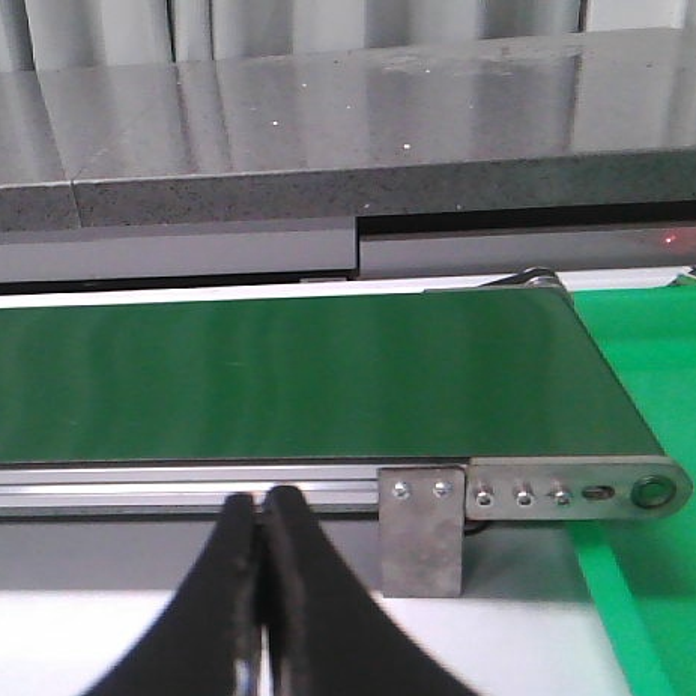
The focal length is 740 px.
The green tray at (663,579) lies at roughly 32 centimetres from the camera.
To line the gripper up with the green tray at (663,579), it should move 17 centimetres right and 13 centimetres down.
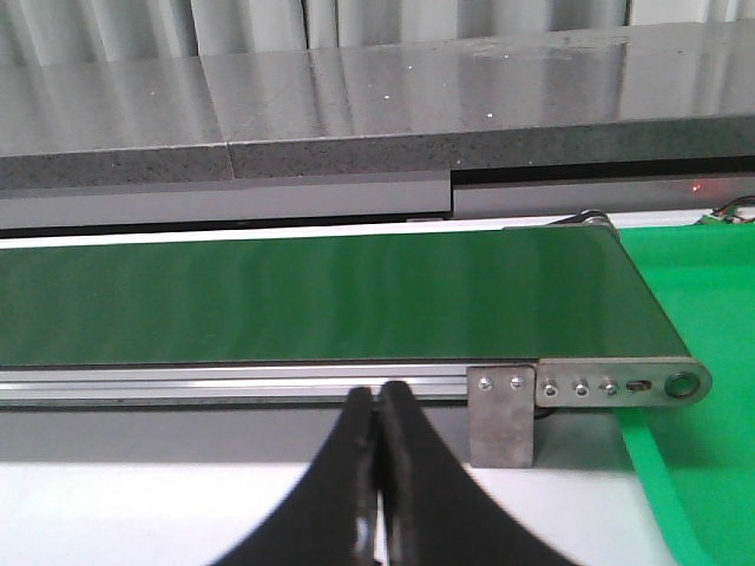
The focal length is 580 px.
The metal bracket at (501,389) lies at roughly 30 centimetres from the camera.
To line the gripper up with the green tray at (693,453), it should move 17 centimetres right and 14 centimetres down.
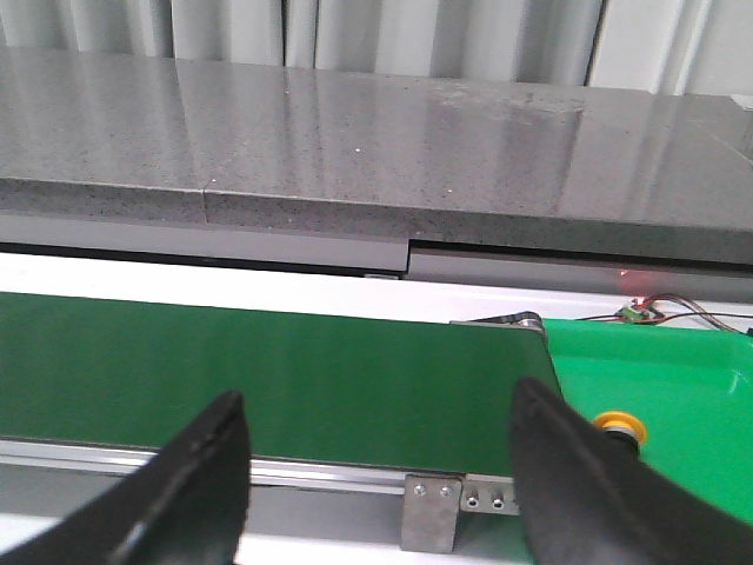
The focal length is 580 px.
The metal bracket at (432,497) lies at roughly 36 centimetres from the camera.
To line the gripper up with the metal bracket at (432,497), it should move 3 centimetres right and 18 centimetres down.
